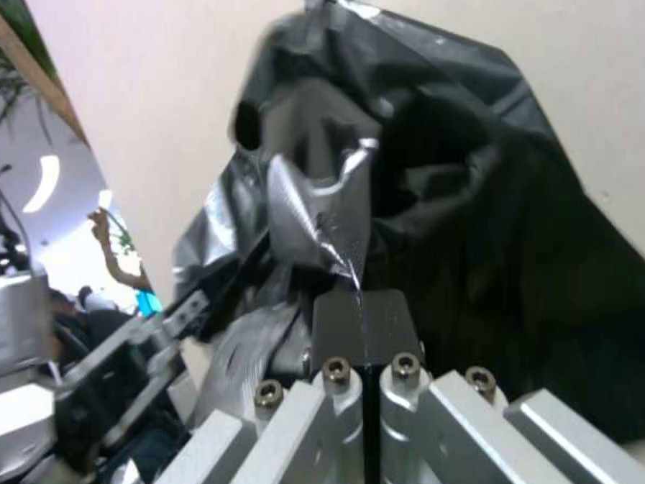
> Find the depth of point [16, 252].
(A) 107.4 centimeters
(B) 235.6 centimeters
A
> Which has the lower depth value, point [185, 172] or point [547, 33]?
(A) point [185, 172]
(B) point [547, 33]
B
> Camera-to-point [108, 41] range?
(A) 67.3 centimeters
(B) 145.5 centimeters
A
> Tell me the distance from the camera to point [14, 19].
(A) 224.0 centimeters
(B) 104.0 centimeters
B
> What distance is point [543, 25] from the camera at?
(A) 13.1 centimeters
(B) 22.7 centimeters
(C) 39.3 centimeters
C
